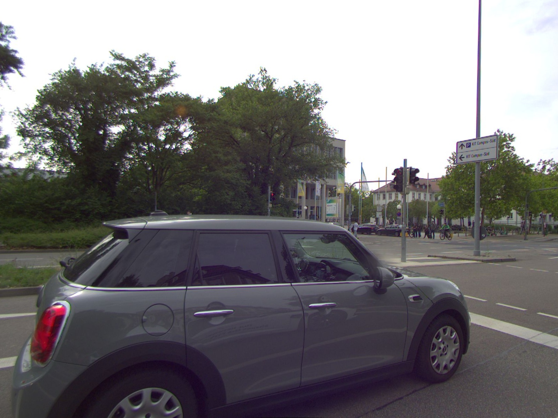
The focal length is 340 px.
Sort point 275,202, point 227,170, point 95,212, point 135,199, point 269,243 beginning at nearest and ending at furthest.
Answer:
point 269,243
point 95,212
point 135,199
point 227,170
point 275,202

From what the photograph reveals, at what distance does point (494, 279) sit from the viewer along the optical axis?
26.4 ft

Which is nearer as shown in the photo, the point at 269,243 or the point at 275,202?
the point at 269,243

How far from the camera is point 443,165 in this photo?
4452 centimetres

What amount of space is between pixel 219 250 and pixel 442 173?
47131mm

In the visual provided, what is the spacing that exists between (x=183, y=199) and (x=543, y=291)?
21923 mm

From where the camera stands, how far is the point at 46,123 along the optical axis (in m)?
22.1

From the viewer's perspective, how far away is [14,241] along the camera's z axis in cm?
1497

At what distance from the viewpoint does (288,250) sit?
3.65 metres

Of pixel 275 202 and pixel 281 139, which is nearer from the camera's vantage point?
pixel 275 202

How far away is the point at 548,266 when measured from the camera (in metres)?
10.7

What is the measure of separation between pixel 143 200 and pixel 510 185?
40.6 meters

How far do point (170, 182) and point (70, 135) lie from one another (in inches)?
352

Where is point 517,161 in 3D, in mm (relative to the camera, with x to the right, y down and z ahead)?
(26890, -5107, 37954)

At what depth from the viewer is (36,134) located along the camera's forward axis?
23.3m

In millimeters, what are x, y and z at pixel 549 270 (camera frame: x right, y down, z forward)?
(7973, 1743, 9843)

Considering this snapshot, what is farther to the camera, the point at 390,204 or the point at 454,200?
the point at 390,204

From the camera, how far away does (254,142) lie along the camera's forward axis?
3052 cm

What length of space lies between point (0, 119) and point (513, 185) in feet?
156

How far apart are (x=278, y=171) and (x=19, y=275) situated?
27.2 metres

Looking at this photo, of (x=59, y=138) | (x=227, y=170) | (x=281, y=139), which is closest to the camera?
(x=59, y=138)

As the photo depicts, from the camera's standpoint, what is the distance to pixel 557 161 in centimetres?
5991

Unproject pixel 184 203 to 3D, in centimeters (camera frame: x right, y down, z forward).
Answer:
(-692, -38, 2542)
